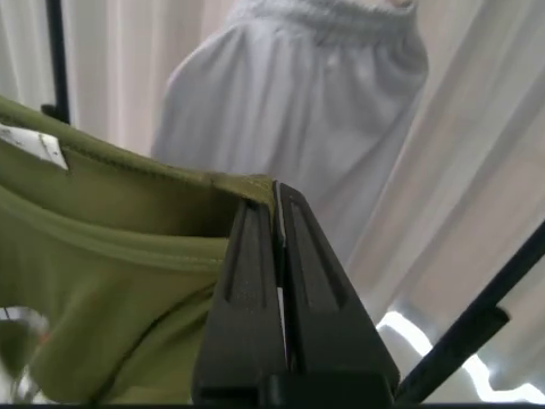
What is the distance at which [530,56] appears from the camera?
0.881m

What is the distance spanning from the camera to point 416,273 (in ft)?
3.992

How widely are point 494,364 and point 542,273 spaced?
39.5 centimetres

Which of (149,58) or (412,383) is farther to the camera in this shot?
(149,58)

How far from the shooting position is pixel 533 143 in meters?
0.965

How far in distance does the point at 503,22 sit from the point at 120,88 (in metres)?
1.217

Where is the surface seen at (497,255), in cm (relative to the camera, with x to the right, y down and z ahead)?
(65.2, 14.7, 112.5)

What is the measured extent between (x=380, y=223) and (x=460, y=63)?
1.642 feet

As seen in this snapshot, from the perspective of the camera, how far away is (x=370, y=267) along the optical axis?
1.288m

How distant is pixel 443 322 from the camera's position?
4.232 ft

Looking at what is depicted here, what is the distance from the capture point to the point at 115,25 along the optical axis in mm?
1234

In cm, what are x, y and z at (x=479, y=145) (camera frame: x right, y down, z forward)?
(53.4, -15.2, 100.0)

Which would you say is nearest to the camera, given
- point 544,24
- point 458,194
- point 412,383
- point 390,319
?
point 412,383

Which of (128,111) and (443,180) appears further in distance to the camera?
(128,111)

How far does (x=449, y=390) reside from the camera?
47.80 inches

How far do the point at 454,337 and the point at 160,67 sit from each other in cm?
116.3

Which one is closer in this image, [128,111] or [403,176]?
[403,176]

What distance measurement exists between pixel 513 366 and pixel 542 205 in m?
0.595

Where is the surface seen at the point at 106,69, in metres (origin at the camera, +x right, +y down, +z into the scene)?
(-0.644, -0.520, 1.356)

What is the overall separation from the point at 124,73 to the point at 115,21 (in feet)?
0.589

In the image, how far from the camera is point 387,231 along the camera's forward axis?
1.209 metres

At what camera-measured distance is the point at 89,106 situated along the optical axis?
145.8 cm

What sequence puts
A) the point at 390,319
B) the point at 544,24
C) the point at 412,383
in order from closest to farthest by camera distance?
the point at 412,383 < the point at 544,24 < the point at 390,319
